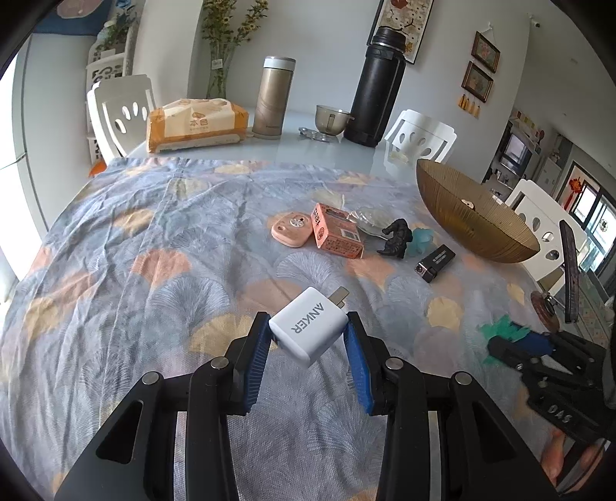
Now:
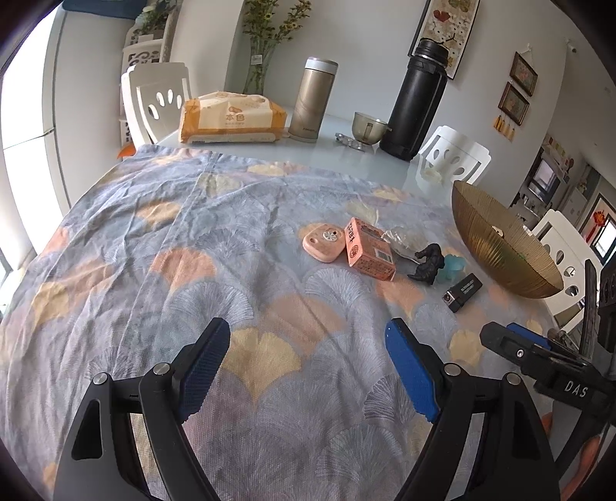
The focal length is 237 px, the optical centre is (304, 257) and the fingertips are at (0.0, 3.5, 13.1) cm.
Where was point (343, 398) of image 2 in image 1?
[325, 371]
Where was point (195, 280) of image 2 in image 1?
[173, 276]
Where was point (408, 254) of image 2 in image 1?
[376, 232]
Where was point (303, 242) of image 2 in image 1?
[272, 231]
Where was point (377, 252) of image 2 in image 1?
[343, 232]
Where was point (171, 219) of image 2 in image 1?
[146, 225]
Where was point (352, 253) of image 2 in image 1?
[319, 235]
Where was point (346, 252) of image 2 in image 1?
[314, 235]
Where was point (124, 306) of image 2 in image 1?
[110, 309]
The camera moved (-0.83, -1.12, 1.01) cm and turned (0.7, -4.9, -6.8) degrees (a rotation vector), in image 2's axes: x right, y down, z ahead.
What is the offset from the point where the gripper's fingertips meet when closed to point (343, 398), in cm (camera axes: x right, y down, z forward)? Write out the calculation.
In image 1: (325, 371)
Lens distortion: too large to triangulate
Depth: about 12.6 cm
Right of the camera: about 2.4 cm
Down from the camera: about 8.7 cm
From the fingertips = (right, down, depth) - fingertips = (2.4, 8.7, 12.6) - (0.0, 3.5, 13.1) = (2.4, 5.2, -0.5) cm
Is that point where the fingertips would close? no
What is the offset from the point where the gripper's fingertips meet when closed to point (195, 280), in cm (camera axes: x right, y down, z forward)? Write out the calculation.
In image 1: (173, 276)
Lens distortion: noticeable, but triangulation still works here
Corrected for the turn = (173, 276) rotated by (-0.7, 4.9, 6.8) degrees = (197, 264)
Disparity in y = 264 - 280 = -16 px
Pixels from centre = 264 - 257 = 7 px
Depth = (focal length * move down - pixels from centre * move ahead) / disparity = (237 * (-1.12) - 7 * 1.01) / (-16) = (-265.44 - 7.07) / (-16) = -272.51 / (-16) = 17.0 cm
Right of the camera: about -8.6 cm
Down from the camera: about 1.8 cm
From the fingertips = (right, down, depth) - fingertips = (-8.6, 1.8, 17.0) - (0.0, 3.5, 13.1) = (-8.6, -1.7, 3.9) cm
Is that point where the fingertips would close? no
